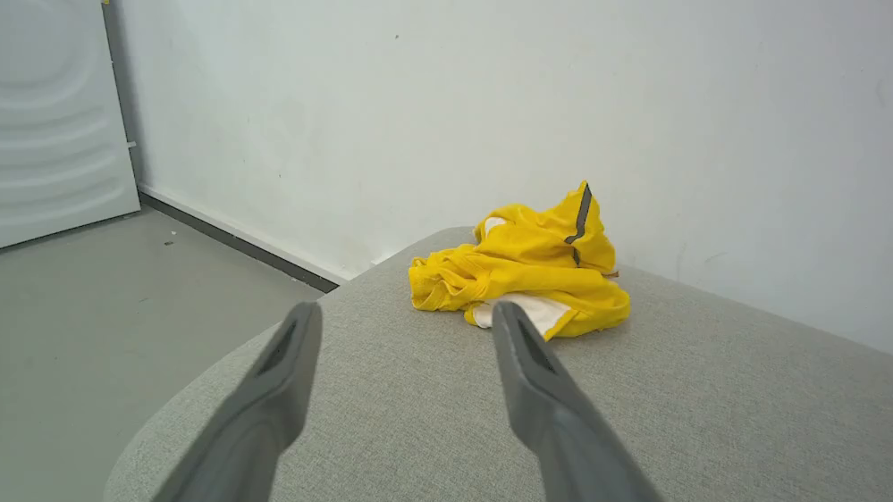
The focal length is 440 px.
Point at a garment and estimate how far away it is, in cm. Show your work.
Position in the image: (537, 264)
Edges: (419, 309), (614, 249)
Size in the image = √((614 − 419)² + (309 − 249)²) = 204 px
Physical size ≈ 17.1 cm
Distance = focal length × physical size / size in the image = 440 × 17.1 / 204 = 36.9 cm
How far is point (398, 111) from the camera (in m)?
0.793
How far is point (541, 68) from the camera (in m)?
0.634
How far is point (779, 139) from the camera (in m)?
0.512
